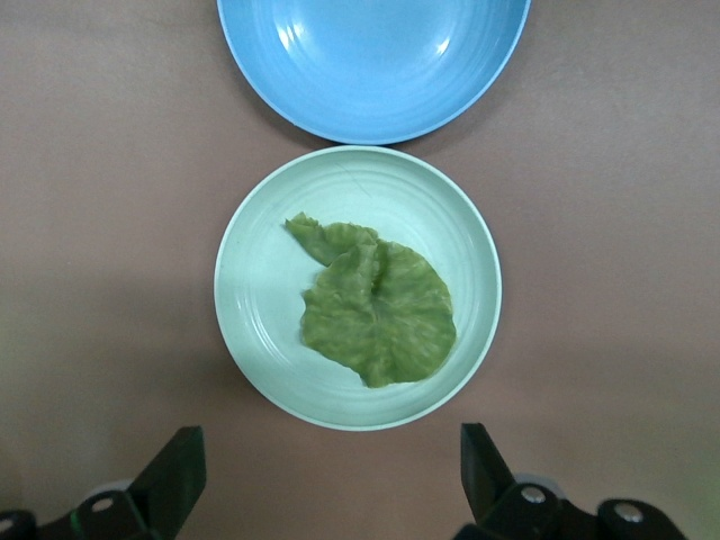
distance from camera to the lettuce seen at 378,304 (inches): 12.2
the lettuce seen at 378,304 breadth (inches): 4.0
